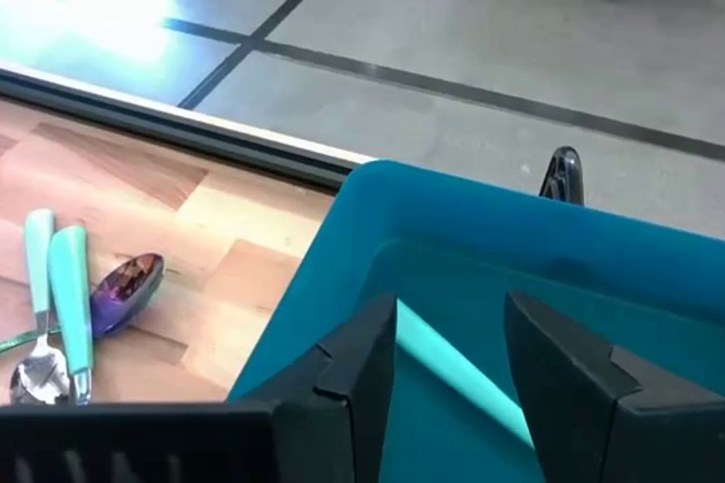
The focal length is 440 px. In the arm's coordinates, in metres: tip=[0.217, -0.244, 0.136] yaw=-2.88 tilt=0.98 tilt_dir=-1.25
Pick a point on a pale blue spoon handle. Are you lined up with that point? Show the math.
Pale blue spoon handle: pixel (423, 342)
Spot straight below the gripper: (463, 433)
Gap right in the image ≈ -0.019 m
Gap up in the image ≈ 0.044 m
Image right, in the arm's axes = (cos(yaw), sin(yaw)) = (cos(-2.88), sin(-2.88)) = (-0.966, -0.259)
Image up, in the arm's axes = (-sin(yaw), cos(yaw)) = (0.259, -0.966)
Move = gap right × image right + gap up × image up = -0.019 × (-0.966, -0.259) + 0.044 × (0.259, -0.966) = (0.030, -0.038) m
New position = tip + move = (0.217, -0.244) + (0.030, -0.038) = (0.247, -0.282) m
Distance to move = √(0.030² + (-0.038)²) = 0.048 m
Lined up (within 0.02 m)? 0.048 ≥ 0.02, so no
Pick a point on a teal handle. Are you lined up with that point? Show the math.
Teal handle: pixel (67, 247)
Spot straight below the gripper: (463, 433)
Gap right in the image ≈ -0.250 m
Gap up in the image ≈ 0.109 m
Image right, in the arm's axes = (cos(yaw), sin(yaw)) = (cos(-2.88), sin(-2.88)) = (-0.966, -0.259)
Image up, in the arm's axes = (-sin(yaw), cos(yaw)) = (0.259, -0.966)
Move = gap right × image right + gap up × image up = -0.250 × (-0.966, -0.259) + 0.109 × (0.259, -0.966) = (0.270, -0.041) m
New position = tip + move = (0.217, -0.244) + (0.270, -0.041) = (0.487, -0.285) m
Distance to move = √(0.270² + (-0.041)²) = 0.273 m
Lined up (within 0.02 m)? 0.273 ≥ 0.02, so no
